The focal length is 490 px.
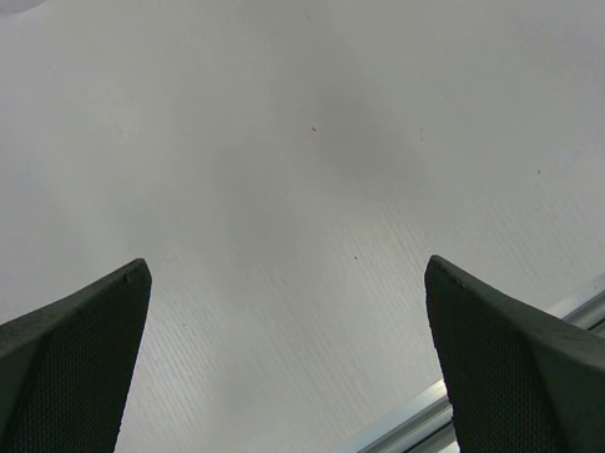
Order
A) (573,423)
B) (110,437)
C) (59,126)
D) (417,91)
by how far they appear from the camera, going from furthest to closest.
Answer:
(417,91)
(59,126)
(110,437)
(573,423)

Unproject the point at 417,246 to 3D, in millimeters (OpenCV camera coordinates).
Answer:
(84, 14, 361)

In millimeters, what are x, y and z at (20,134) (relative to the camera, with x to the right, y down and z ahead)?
(-199, -65, 334)

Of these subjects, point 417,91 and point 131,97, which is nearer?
point 131,97

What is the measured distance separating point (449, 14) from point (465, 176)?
0.13m

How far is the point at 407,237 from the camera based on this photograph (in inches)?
14.19

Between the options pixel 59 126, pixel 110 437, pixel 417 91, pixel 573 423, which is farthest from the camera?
pixel 417 91

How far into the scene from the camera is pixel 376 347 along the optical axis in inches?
13.82

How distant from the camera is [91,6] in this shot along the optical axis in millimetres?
347

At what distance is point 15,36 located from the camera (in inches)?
13.36

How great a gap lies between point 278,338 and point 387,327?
78 mm

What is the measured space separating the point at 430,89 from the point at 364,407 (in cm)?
23.9

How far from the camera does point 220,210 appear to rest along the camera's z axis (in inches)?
13.62

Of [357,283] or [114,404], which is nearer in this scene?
[114,404]

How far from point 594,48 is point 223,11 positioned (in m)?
0.30

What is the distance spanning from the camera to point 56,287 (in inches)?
12.93

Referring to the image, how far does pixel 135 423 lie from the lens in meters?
0.33

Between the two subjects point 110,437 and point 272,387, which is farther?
point 272,387

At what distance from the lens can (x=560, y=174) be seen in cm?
37.8

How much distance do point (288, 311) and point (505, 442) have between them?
25.6 centimetres

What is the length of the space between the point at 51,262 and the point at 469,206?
0.30 meters

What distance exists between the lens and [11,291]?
1.067 feet

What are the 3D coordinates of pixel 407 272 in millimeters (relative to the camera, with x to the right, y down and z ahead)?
(76, 33, 358)
